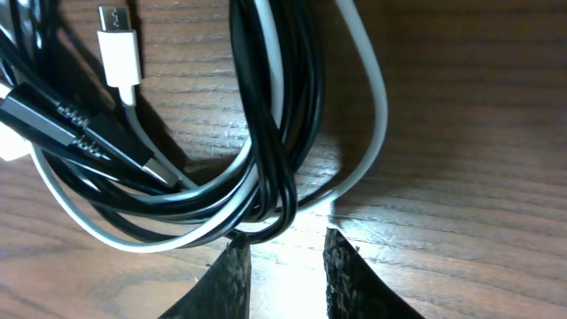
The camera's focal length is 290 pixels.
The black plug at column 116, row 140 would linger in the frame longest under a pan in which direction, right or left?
Left.
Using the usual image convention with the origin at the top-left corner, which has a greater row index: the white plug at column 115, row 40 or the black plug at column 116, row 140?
The black plug.
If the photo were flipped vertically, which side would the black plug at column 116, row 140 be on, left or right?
Left.
